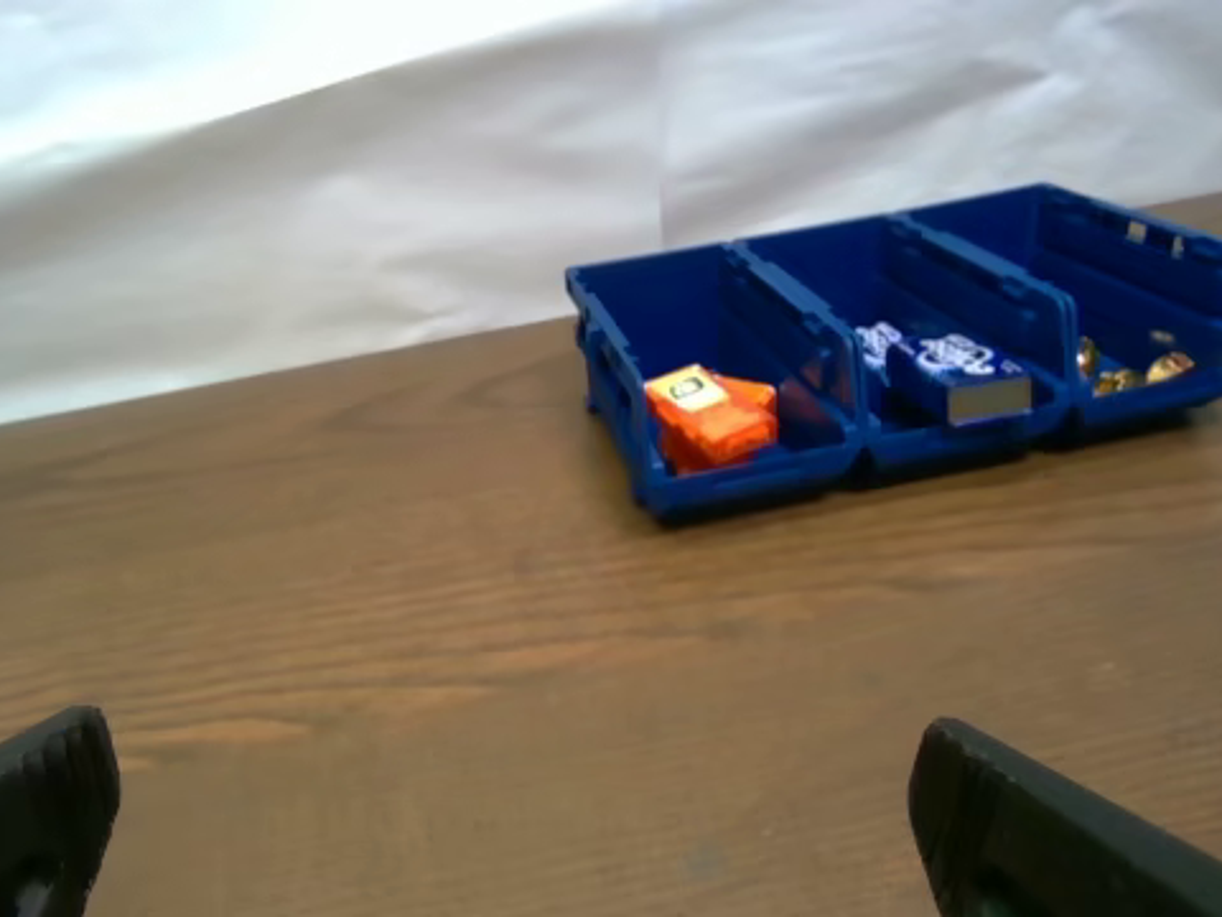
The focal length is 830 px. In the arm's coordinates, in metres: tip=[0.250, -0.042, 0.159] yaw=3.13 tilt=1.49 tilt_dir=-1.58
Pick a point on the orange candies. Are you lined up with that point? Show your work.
Orange candies: at (711, 413)
Where the gripper would land if it went straight down: below the picture
Gap right in the picture ≈ 0.072 m
Gap up in the picture ≈ 0.291 m
Picture right, in the arm's axes = (cos(yaw), sin(yaw)) = (cos(3.13), sin(3.13)) = (-1.000, 0.012)
Picture up, in the arm's axes = (-sin(yaw), cos(yaw)) = (-0.012, -1.000)
Move = gap right * picture right + gap up * picture up = 0.072 * (-1.000, 0.012) + 0.291 * (-0.012, -1.000) = (-0.075, -0.290) m
Target = tip + move = (0.250, -0.042) + (-0.075, -0.290) = (0.175, -0.332) m
Length of the move = sqrt((-0.075)^2 + (-0.290)^2) = 0.300 m
Lined up (within 0.02 m)? 0.300 >= 0.02, so no
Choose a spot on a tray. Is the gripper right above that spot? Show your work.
Tray: at (744, 485)
Where the gripper would land if it went straight down: below the picture
Gap right in the picture ≈ 0.082 m
Gap up in the picture ≈ 0.259 m
Picture right, in the arm's axes = (cos(yaw), sin(yaw)) = (cos(3.13), sin(3.13)) = (-1.000, 0.012)
Picture up, in the arm's axes = (-sin(yaw), cos(yaw)) = (-0.012, -1.000)
Move = gap right * picture right + gap up * picture up = 0.082 * (-1.000, 0.012) + 0.259 * (-0.012, -1.000) = (-0.085, -0.258) m
Target = tip + move = (0.250, -0.042) + (-0.085, -0.258) = (0.165, -0.300) m
Length of the move = sqrt((-0.085)^2 + (-0.258)^2) = 0.272 m
Lined up (within 0.02 m)? 0.272 >= 0.02, so no
